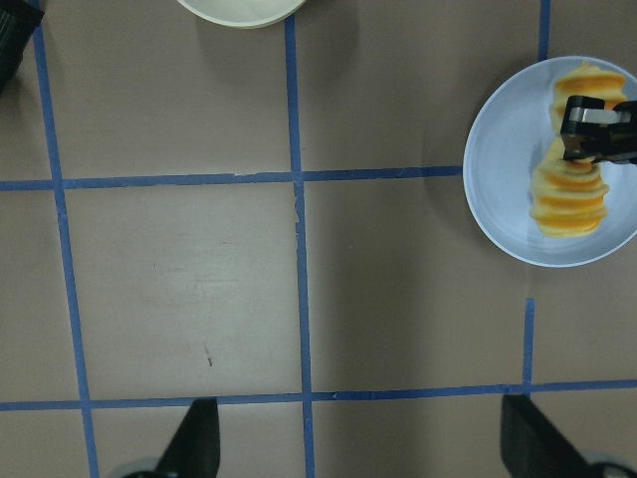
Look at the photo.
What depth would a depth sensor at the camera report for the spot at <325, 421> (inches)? 20.0
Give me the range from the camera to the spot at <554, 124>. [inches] 17.5
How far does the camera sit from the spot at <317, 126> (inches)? 17.9
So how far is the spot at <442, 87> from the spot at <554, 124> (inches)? 4.5
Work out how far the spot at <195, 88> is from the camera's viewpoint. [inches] 17.6
